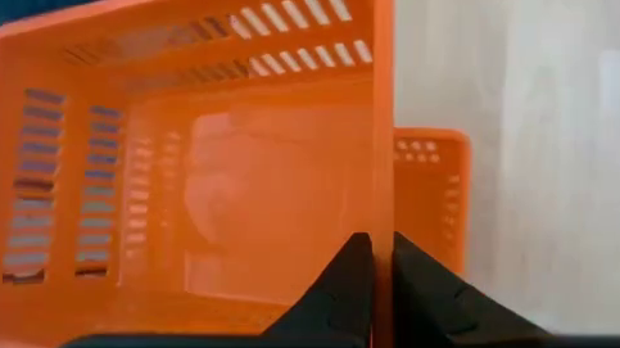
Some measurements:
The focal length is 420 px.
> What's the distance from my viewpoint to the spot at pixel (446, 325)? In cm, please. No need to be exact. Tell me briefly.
6 centimetres.
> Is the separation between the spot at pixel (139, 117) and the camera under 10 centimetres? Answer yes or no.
no
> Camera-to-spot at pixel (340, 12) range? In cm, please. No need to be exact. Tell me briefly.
Its depth is about 13 centimetres.
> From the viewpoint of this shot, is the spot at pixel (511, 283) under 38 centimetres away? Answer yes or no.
yes
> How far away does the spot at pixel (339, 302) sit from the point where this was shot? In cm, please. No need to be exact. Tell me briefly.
7 centimetres from the camera.
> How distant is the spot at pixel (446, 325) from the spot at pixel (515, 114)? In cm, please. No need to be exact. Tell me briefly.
It's about 20 centimetres.
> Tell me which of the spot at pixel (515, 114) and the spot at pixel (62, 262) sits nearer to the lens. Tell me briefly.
The spot at pixel (62, 262), it seems.
